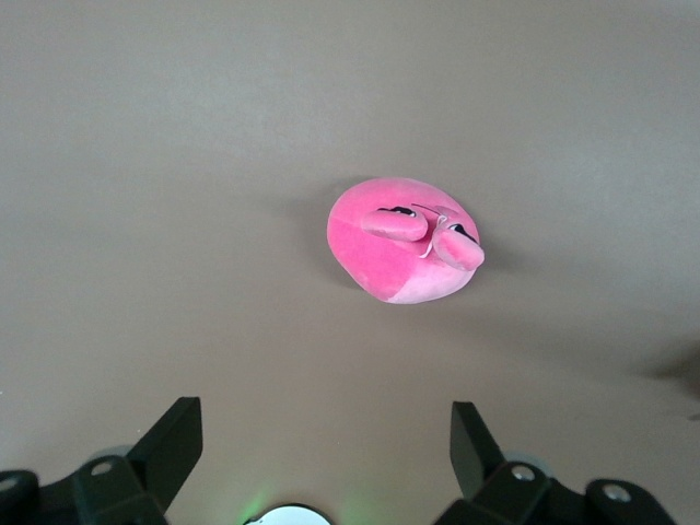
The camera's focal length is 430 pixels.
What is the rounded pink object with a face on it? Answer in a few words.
A soft plush toy
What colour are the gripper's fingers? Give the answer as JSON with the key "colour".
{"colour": "black"}
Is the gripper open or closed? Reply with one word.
Open
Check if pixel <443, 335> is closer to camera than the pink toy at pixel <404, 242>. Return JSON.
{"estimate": false}
